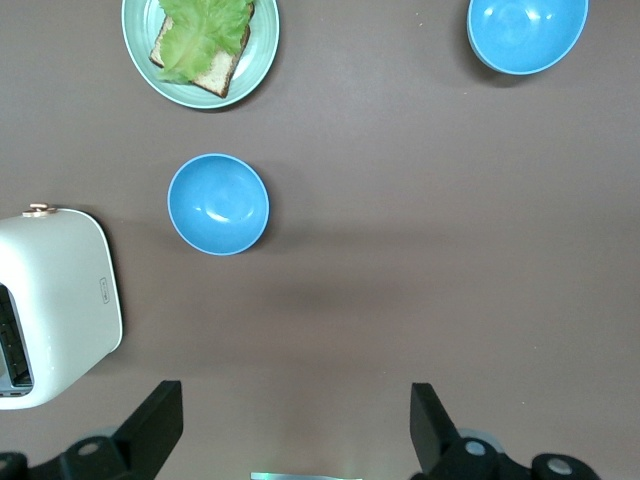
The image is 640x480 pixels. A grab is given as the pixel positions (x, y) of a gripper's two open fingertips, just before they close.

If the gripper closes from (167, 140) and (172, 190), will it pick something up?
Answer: No

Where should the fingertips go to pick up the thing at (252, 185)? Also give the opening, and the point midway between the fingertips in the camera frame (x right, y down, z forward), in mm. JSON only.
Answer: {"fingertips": [[197, 150], [219, 194]], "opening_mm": 65, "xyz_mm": [-157, -97, 530]}

